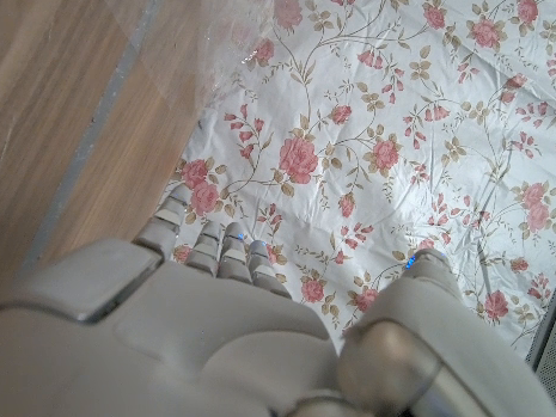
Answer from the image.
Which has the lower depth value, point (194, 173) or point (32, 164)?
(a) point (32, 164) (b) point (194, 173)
(a) point (32, 164)
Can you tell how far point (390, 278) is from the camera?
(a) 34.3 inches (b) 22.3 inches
(b) 22.3 inches
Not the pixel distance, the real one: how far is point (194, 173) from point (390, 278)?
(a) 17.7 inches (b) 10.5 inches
(a) 17.7 inches
